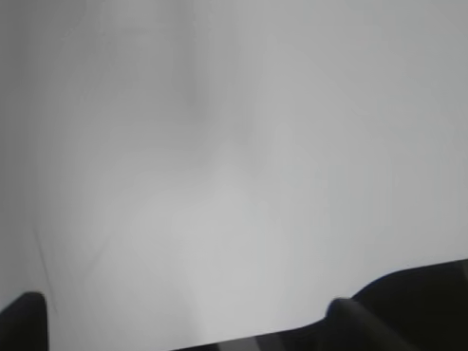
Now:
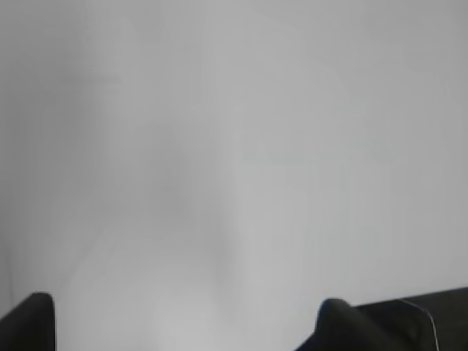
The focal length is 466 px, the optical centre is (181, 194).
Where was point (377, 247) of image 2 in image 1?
[425, 216]
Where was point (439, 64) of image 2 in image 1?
out of view
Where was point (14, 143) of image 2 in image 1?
[37, 116]
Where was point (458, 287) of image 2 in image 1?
out of view
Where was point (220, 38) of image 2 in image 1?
out of view
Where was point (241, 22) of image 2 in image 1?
out of view
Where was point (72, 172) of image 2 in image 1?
[102, 146]
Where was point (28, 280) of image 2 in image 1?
[64, 257]
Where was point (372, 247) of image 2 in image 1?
[420, 216]
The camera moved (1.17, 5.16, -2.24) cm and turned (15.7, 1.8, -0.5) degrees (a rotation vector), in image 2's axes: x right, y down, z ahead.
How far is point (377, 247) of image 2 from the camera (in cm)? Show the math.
Same point in image 1: (425, 216)
Lens distortion: small
With the camera's turn undone = (425, 216) rotated by (-15.7, -1.8, 0.5) degrees = (418, 350)
Shift in y = 350 − 247 = 103 px
Pixels from centre = 350 − 194 = 156 px
Depth = (focal length × move down − pixels from centre × move ahead) ÷ shift = (466 × 5.16 − 156 × (-2.24)) ÷ 103 = (2404.56 − (-349.44)) ÷ 103 = 2754 ÷ 103 = 26.7 cm
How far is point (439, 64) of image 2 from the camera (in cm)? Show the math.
Same point in image 1: out of view, so can't triangulate
Estimated depth ≈ 28.1 cm
